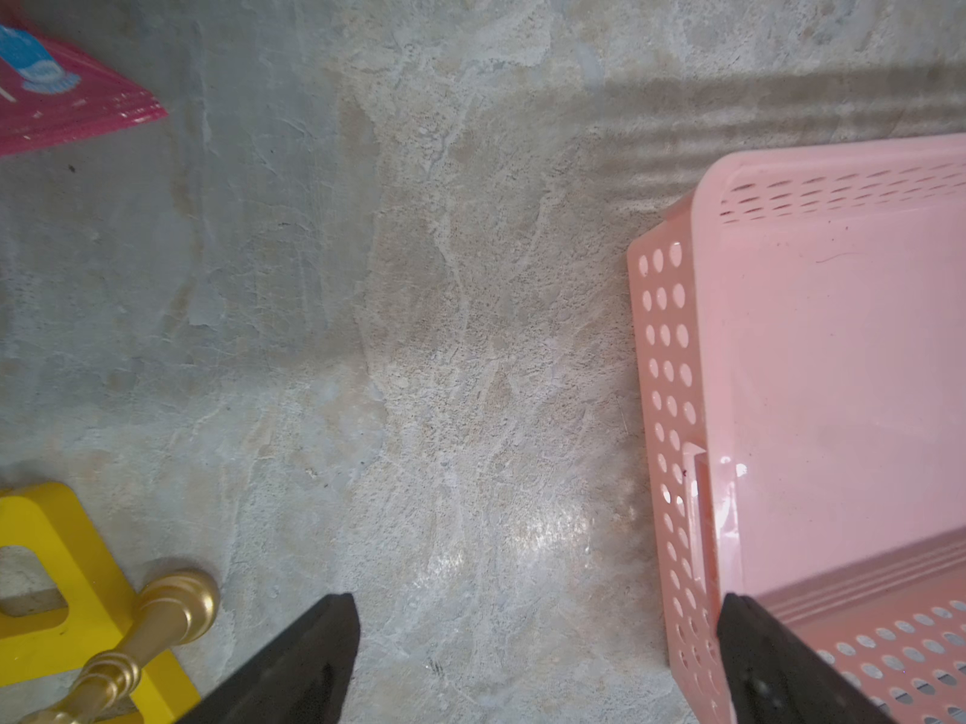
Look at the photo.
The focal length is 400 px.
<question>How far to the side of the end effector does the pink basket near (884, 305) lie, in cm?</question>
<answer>20.6 cm right.</answer>
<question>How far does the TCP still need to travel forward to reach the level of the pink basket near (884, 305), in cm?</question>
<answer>17.2 cm.</answer>
